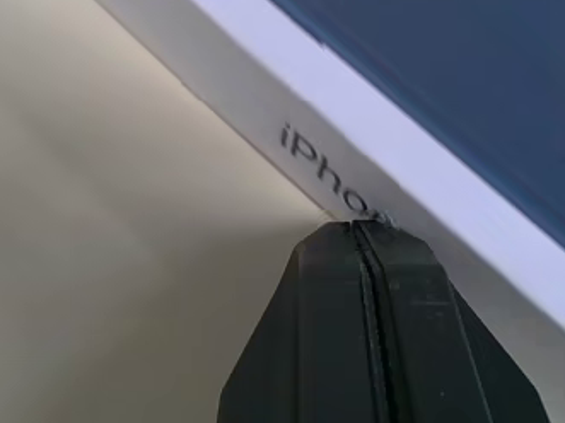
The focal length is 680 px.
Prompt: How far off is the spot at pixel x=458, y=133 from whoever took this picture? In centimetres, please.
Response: 8.6

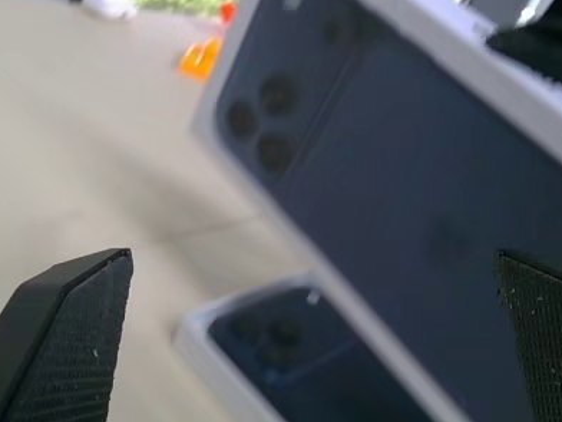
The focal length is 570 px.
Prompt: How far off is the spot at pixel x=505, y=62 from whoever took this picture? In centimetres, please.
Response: 15.0

